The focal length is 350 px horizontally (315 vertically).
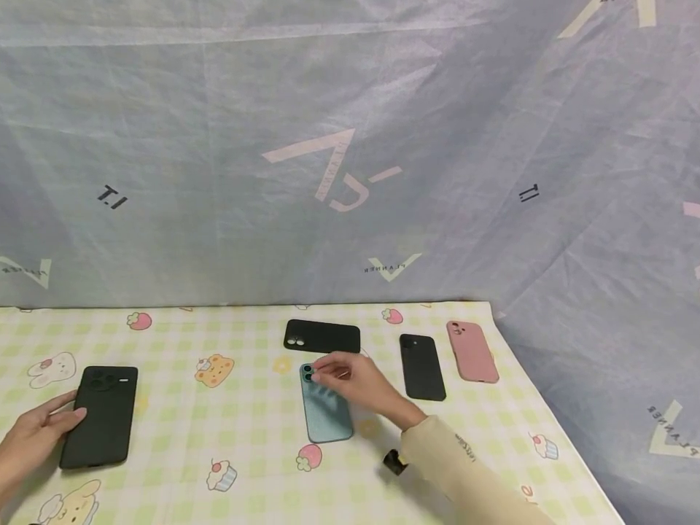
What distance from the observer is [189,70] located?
1.069 feet

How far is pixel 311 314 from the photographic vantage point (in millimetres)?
718

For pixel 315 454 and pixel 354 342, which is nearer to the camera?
pixel 315 454

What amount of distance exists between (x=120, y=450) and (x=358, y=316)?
470mm

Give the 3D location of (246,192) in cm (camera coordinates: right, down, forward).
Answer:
(-13.8, -10.4, 45.0)

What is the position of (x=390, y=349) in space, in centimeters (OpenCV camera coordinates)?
(7.9, 19.0, 69.0)

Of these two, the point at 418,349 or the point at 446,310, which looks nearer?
the point at 418,349

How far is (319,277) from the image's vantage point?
0.666 m

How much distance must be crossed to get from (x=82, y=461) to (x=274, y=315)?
1.226ft

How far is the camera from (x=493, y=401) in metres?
0.640

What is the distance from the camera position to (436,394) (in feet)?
2.054

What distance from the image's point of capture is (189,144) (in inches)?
15.00

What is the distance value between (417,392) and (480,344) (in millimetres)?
197

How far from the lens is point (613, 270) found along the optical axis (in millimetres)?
578

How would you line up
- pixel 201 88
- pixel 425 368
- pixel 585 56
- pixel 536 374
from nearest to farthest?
pixel 201 88
pixel 585 56
pixel 425 368
pixel 536 374

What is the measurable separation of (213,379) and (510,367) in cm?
56.4

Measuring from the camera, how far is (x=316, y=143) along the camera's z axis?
41.8 centimetres

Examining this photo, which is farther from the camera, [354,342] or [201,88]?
[354,342]

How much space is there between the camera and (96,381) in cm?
51.0

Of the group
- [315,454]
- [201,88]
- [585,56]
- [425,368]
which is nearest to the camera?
[201,88]

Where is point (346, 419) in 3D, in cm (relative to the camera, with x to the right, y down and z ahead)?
(-0.7, 28.5, 56.3)

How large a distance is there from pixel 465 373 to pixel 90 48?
744mm

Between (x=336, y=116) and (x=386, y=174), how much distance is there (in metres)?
0.121
